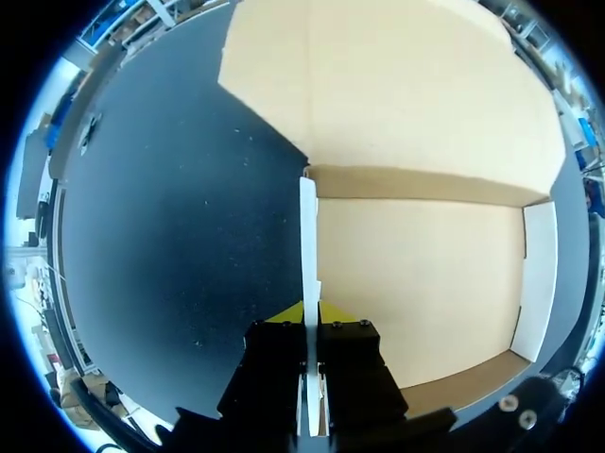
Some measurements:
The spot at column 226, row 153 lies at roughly 12.1 centimeters from the camera.
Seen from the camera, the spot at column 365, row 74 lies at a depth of 11.3 centimeters.
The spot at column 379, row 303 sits 10.8 centimeters from the camera.
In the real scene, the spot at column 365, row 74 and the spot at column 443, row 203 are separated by 11.4 centimeters, point to point.
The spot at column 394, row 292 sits 10.8 centimeters from the camera.
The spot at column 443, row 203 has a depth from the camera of 11.1 centimeters.
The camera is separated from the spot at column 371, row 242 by 10.9 centimeters.
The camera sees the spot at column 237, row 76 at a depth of 12.5 centimeters.
